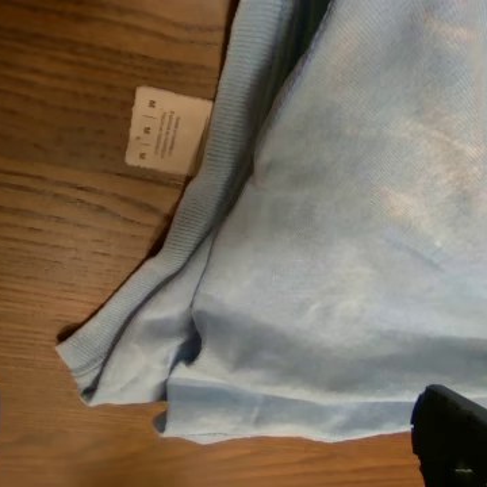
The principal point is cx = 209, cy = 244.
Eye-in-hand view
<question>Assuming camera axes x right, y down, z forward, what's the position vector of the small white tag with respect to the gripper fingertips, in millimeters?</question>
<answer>[-11, -75, 44]</answer>
